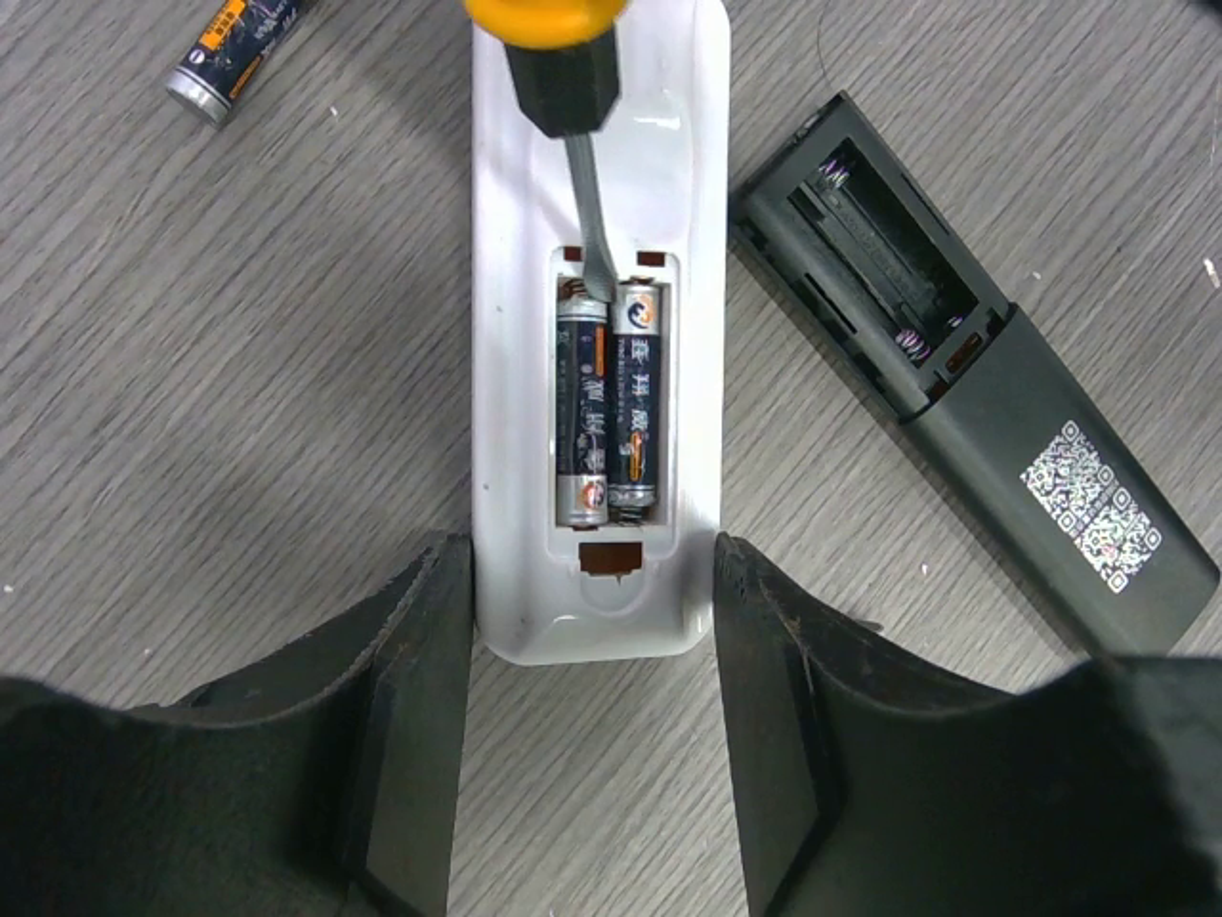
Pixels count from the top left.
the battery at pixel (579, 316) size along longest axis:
4.3cm
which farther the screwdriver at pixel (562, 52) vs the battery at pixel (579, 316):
The battery
